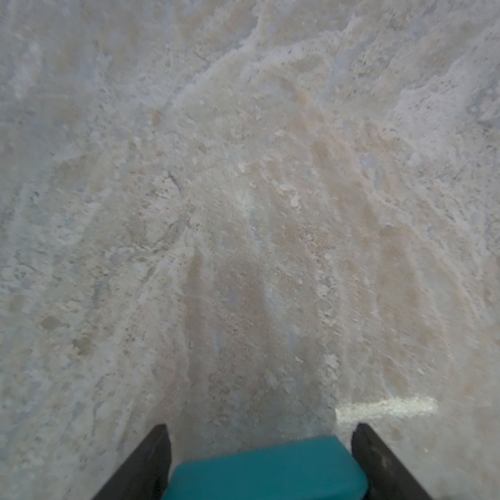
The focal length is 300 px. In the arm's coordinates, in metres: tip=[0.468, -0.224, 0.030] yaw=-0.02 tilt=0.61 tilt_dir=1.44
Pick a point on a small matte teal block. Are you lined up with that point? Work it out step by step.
Small matte teal block: pixel (263, 479)
Where the gripper would land if it went straight down: (260, 419)
Gap right in the image ≈ -0.001 m
Gap up in the image ≈ -0.009 m
Image right, in the arm's axes = (cos(yaw), sin(yaw)) = (cos(-0.02), sin(-0.02)) = (1.000, -0.020)
Image up, in the arm's axes = (-sin(yaw), cos(yaw)) = (0.020, 1.000)
Move = gap right × image right + gap up × image up = -0.001 × (1.000, -0.020) + (-0.009) × (0.020, 1.000) = (-0.001, -0.009) m
Goal = tip + move = (0.468, -0.224) + (-0.001, -0.009) = (0.467, -0.233) m
Distance to move = √((-0.001)² + (-0.009)²) = 0.009 m
Lined up (within 0.02 m)? 0.009 < 0.02, so yes
